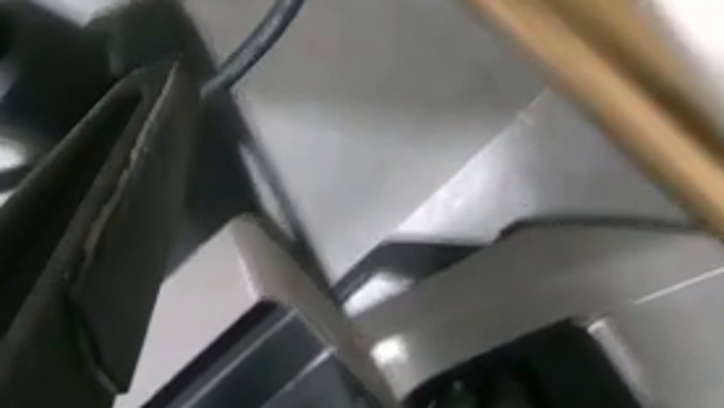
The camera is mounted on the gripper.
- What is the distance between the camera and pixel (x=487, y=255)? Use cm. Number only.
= 64.1
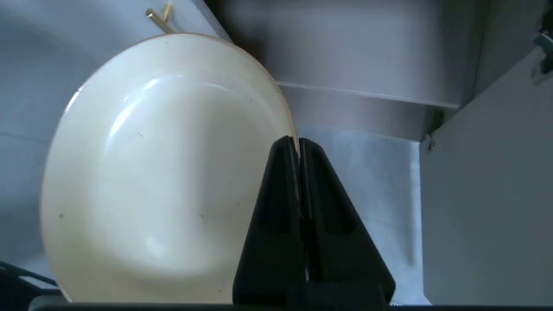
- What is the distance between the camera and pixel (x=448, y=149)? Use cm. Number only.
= 53.4
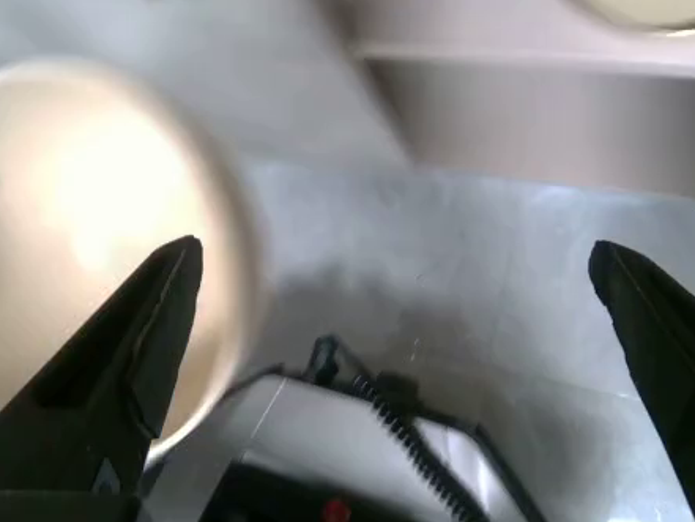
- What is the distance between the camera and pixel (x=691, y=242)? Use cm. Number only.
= 68.9
